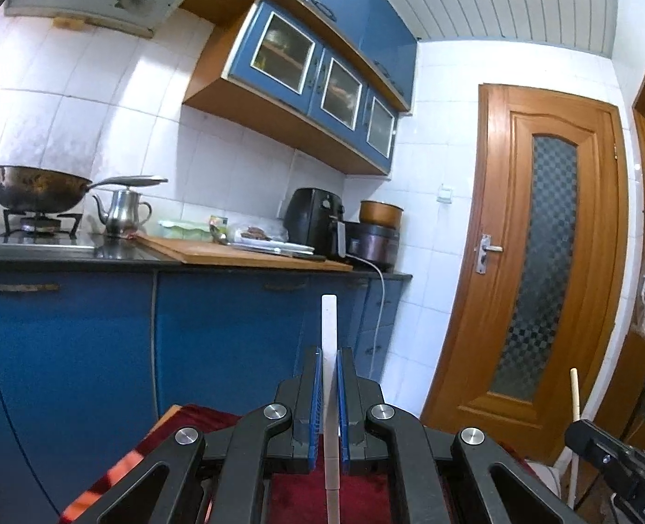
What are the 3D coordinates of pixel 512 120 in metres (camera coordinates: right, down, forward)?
(0.937, -0.728, 1.078)

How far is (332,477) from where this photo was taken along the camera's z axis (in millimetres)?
96

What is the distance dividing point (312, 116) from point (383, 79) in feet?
1.75

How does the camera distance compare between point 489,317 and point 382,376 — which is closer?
point 489,317

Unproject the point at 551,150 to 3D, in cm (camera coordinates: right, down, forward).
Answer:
(109.2, -56.5, 98.2)

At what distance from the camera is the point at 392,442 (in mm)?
65

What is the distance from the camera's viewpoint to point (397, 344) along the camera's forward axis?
148.4 centimetres

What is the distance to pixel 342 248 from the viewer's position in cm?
114.8

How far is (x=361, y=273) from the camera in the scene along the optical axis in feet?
3.48

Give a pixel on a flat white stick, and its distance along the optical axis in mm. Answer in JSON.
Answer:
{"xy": [329, 330], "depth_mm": 123}

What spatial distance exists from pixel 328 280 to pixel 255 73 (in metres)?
0.73

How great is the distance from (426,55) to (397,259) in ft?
4.47

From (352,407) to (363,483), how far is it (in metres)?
0.29

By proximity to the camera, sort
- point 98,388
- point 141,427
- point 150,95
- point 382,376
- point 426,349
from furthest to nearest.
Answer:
point 382,376, point 426,349, point 150,95, point 141,427, point 98,388

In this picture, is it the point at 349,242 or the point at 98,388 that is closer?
the point at 98,388

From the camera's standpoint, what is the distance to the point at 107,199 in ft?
2.40

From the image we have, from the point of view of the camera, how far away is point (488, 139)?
1.15 metres

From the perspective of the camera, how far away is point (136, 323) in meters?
0.47
